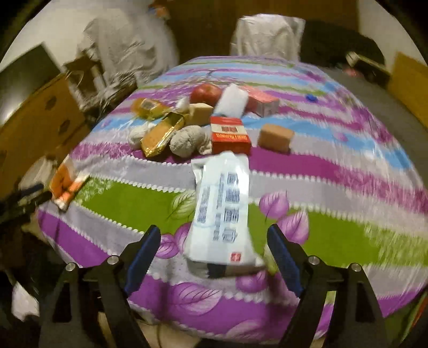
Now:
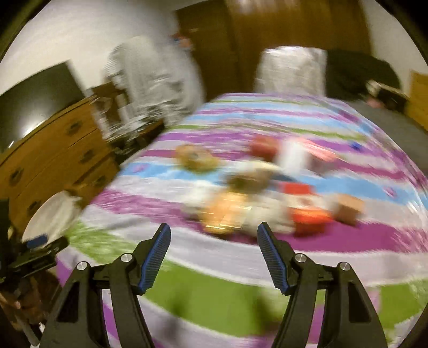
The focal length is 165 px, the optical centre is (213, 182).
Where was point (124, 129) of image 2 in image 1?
[98, 98]
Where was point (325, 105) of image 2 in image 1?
[293, 66]
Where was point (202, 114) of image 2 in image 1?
[168, 75]
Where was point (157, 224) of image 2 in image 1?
[111, 158]
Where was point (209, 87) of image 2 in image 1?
[184, 52]
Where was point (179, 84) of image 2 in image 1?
[151, 51]
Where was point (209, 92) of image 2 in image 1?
[184, 58]
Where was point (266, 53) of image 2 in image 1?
[242, 19]
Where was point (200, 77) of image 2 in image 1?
[175, 43]
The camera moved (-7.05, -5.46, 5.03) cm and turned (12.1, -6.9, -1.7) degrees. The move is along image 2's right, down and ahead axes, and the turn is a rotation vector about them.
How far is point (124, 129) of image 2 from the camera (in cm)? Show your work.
Same point in image 1: (98, 98)
Lens distortion: too large to triangulate
Depth ≈ 107.4 cm
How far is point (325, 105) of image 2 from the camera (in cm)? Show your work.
Same point in image 1: (293, 66)
Lens distortion: too large to triangulate
Depth ≈ 67.2 cm
